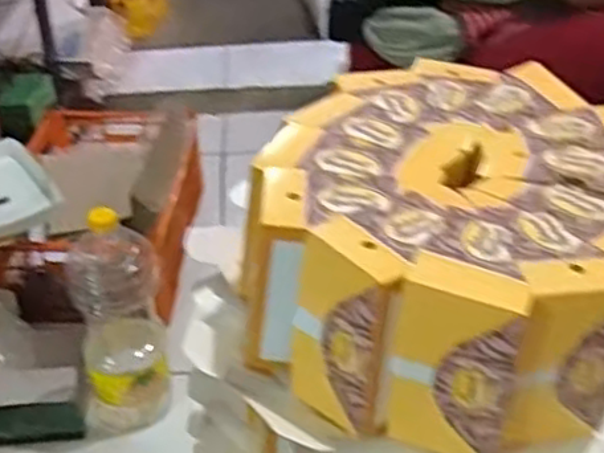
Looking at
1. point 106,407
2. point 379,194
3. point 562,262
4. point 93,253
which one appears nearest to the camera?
point 562,262

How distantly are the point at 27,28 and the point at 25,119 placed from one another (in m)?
0.201

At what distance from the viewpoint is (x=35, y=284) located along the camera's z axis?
113.4cm

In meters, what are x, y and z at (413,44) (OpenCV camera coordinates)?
(0.165, -0.270, 1.243)

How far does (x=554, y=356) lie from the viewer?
495 millimetres

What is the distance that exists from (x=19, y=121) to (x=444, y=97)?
3.038 feet

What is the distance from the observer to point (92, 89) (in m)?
1.604

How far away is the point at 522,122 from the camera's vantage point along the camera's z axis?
63.0 cm

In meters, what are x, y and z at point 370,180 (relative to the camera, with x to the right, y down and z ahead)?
(0.046, -0.031, 0.565)

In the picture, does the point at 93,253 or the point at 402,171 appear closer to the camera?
the point at 402,171

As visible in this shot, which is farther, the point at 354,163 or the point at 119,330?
the point at 119,330

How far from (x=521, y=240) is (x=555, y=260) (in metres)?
0.025

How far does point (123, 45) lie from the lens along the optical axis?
1.700 metres

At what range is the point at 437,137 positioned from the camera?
0.617m

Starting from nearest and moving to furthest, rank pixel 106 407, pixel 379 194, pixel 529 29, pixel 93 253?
pixel 379 194, pixel 93 253, pixel 106 407, pixel 529 29

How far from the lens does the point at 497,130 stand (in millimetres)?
624

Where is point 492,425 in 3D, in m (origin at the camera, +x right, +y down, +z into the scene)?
(0.115, 0.122, 0.505)

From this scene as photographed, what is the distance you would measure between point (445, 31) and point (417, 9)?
54 millimetres

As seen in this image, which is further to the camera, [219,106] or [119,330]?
[219,106]

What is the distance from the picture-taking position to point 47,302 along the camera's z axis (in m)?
1.161

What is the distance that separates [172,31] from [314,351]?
7.265ft

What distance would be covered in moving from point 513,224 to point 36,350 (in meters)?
0.691

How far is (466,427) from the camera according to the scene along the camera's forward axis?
1.661ft
